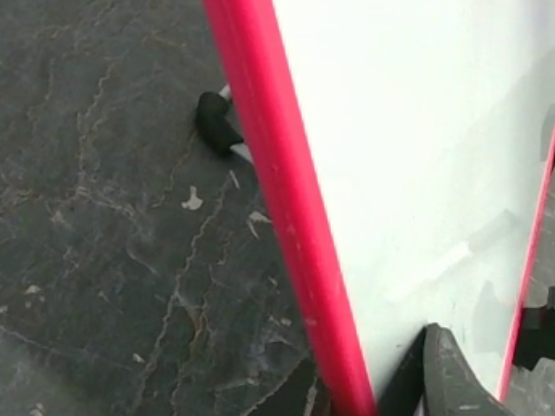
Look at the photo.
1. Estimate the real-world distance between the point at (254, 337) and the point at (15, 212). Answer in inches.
3.1
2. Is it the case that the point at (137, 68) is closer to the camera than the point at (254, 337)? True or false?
False
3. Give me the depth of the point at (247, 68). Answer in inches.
3.0
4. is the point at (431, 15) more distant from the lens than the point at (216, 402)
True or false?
False
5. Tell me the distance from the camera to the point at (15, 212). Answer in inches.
8.3
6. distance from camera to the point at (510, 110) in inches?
8.1
